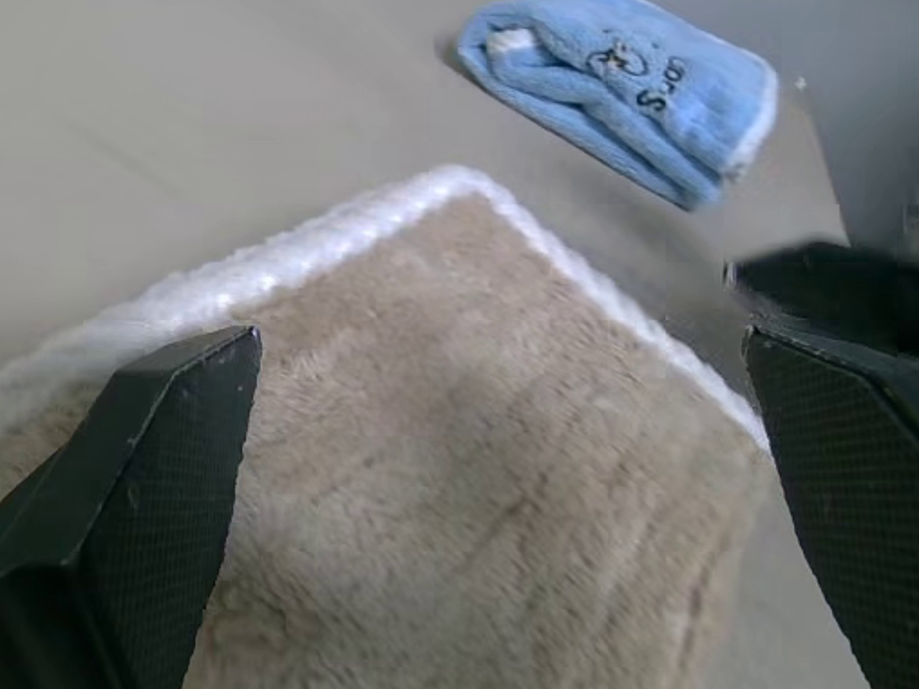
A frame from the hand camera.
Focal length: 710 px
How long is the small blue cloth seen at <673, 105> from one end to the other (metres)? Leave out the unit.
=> 0.147
